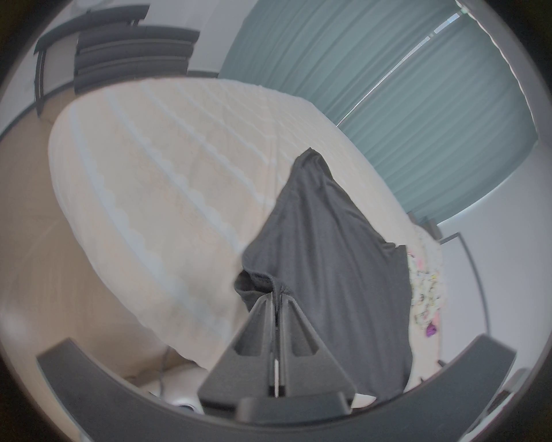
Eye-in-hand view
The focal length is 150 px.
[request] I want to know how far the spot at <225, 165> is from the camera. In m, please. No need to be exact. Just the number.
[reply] 0.20
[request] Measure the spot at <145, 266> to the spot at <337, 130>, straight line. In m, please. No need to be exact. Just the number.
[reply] 1.23
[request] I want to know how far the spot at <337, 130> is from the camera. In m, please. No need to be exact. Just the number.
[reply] 0.94
